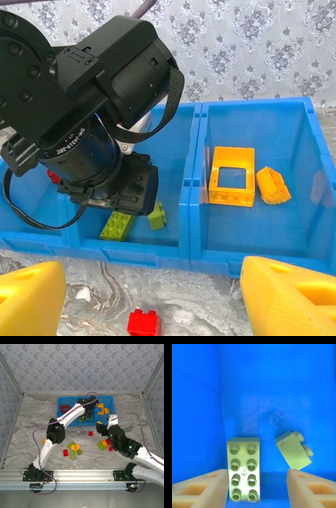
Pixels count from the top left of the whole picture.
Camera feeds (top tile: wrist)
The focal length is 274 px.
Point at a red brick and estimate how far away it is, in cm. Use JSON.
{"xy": [143, 323], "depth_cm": 29.2}
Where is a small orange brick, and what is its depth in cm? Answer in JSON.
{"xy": [272, 186], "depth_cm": 38.5}
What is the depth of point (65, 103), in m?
0.158
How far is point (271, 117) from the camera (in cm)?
40.7
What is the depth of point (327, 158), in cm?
30.1
